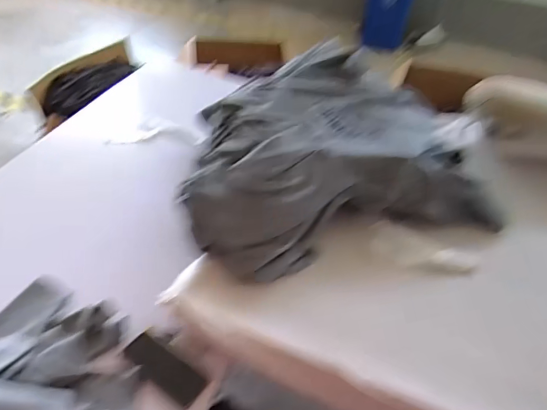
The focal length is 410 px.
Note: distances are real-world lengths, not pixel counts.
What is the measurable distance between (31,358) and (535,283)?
1.025m

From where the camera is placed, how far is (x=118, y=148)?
127.9 centimetres

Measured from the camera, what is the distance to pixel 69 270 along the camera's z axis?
1.232 m

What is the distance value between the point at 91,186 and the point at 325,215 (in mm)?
796

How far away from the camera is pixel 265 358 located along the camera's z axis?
2.153ft

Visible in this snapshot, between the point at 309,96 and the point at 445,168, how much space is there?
34.8cm

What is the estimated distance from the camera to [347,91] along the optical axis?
0.928m

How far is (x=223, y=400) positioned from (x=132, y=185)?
76.5cm

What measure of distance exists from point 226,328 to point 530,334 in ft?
2.399

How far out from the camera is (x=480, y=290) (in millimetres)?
1038

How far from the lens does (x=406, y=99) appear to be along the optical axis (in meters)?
1.057

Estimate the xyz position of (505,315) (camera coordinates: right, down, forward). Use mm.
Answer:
(572, 273, 983)

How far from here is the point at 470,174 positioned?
1.153 m

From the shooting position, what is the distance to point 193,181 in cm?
80.5

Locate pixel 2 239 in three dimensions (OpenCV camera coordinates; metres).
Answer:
(-0.735, 0.094, 1.123)

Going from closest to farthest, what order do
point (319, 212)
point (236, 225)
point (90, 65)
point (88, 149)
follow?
1. point (236, 225)
2. point (319, 212)
3. point (88, 149)
4. point (90, 65)

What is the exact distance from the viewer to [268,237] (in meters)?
0.772

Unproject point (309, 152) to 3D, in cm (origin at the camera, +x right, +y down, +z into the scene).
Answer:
(7.1, -10.5, 79.8)

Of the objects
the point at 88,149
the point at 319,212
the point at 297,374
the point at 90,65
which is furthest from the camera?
the point at 90,65

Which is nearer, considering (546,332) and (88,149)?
(546,332)

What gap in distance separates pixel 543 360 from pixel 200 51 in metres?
2.286

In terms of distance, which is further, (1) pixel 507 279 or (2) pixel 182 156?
(2) pixel 182 156

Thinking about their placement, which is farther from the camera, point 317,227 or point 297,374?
point 317,227
